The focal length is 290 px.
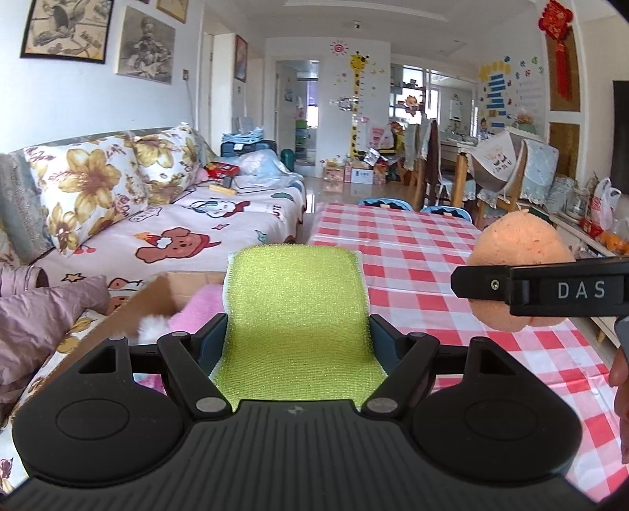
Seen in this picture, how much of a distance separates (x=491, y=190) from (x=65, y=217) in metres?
2.428

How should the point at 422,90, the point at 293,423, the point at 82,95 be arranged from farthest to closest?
the point at 422,90 → the point at 82,95 → the point at 293,423

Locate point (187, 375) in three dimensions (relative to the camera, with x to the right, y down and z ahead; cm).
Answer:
(-3.0, 3.4, 7.0)

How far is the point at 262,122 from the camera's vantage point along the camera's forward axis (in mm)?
3792

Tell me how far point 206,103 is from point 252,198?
1.819m

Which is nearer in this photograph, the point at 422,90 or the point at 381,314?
the point at 381,314

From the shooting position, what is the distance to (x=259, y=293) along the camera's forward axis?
0.481ft

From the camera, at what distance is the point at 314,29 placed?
2.989 m

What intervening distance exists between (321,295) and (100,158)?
1007 mm

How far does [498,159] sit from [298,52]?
10.588ft

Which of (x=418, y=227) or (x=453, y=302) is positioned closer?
(x=453, y=302)

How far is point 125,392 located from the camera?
5.6 cm

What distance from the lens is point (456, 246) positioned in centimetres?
70.3

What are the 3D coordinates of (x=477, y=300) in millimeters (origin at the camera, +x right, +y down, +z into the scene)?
(88, 25, 123)

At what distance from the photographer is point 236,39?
244.7 cm

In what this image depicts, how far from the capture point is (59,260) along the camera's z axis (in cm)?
64.2

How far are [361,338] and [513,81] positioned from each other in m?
2.934

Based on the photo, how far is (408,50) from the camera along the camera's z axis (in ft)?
10.924

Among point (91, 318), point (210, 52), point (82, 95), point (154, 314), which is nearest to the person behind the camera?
point (154, 314)

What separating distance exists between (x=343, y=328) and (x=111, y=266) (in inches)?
30.34

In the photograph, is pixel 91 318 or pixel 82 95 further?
pixel 82 95

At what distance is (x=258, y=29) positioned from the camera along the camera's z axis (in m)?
2.974

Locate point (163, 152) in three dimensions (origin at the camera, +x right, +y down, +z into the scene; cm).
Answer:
(-61.3, -44.1, 117.0)
